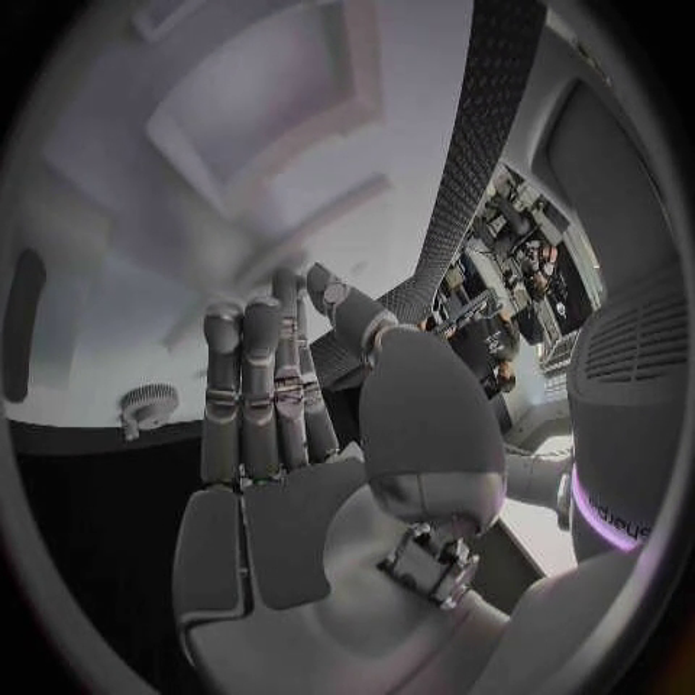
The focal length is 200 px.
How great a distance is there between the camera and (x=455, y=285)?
4.295 ft

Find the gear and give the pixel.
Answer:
(145, 404)

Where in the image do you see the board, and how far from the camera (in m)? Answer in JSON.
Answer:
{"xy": [217, 174], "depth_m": 0.056}

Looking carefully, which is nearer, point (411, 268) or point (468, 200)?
point (468, 200)

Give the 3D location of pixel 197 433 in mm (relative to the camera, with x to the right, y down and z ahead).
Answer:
(-312, 149, 335)

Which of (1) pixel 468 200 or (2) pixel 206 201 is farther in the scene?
(1) pixel 468 200

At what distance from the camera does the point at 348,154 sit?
78mm

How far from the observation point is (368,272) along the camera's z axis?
7.10 inches

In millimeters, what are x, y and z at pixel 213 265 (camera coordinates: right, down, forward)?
(-70, -35, 89)

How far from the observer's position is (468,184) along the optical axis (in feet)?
0.472

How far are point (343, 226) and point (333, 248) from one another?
1.6 centimetres

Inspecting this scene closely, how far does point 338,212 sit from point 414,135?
0.189 ft

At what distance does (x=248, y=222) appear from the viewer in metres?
0.082

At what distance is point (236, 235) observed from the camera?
84mm

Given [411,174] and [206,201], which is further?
[411,174]

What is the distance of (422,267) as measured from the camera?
0.261m

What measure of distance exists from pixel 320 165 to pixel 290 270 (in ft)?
0.176

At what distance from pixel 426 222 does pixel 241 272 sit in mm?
158

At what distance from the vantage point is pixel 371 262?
16.5 centimetres
